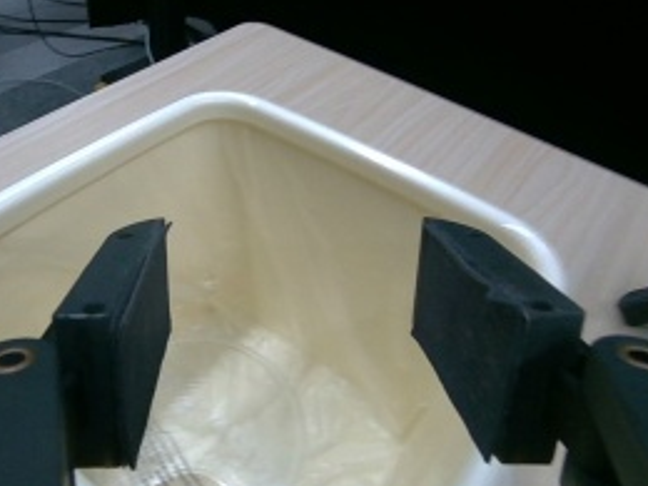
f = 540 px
1. Would you say pixel (442, 257) lies more than 20 centimetres from where the camera is? (Y/N)
N
2. Which has more distance from the camera: pixel (185, 474) or pixel (105, 145)?
I'd go with pixel (185, 474).
3. How far away from the viewer does pixel (347, 130) sit?
Roughly 47 centimetres from the viewpoint.
